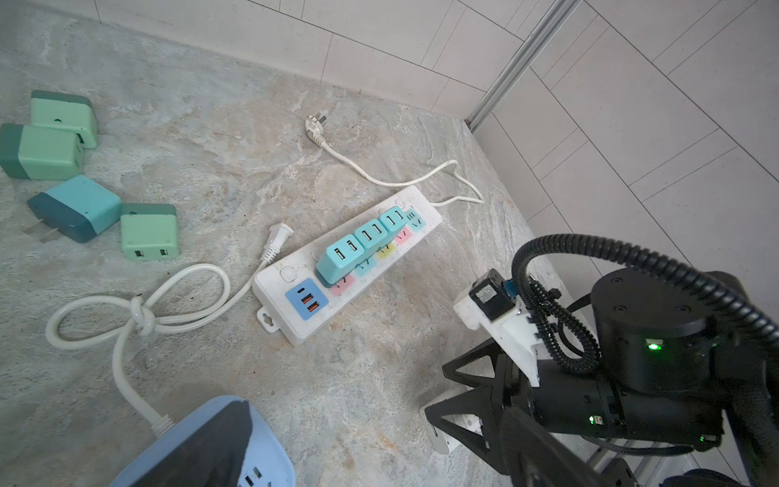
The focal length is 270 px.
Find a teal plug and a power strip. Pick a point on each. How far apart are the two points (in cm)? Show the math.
Teal plug: pixel (150, 220), depth ~ 25.0 cm
Power strip: pixel (288, 276), depth ~ 27.9 cm
Gap in the image plane ~ 12.7 cm
Depth gap = 27.9 - 25.0 = 2.9 cm
Straight-line distance = sqrt(gap in the image plane**2 + depth gap**2) = sqrt(12.7**2 + 2.9**2) = 13.0 cm
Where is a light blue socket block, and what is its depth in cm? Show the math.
Location: (342, 257)
Opposite edges: (319, 274), (359, 242)
Size in the image = sqrt((359 - 319)**2 + (274 - 242)**2) = 51 px
True size ~ 5.1 cm
Depth = focal length * true size / size in the image = 270 * 5.1 / 51 = 27.0 cm
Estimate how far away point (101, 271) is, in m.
0.24
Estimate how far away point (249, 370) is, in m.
0.25
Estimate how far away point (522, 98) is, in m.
0.68
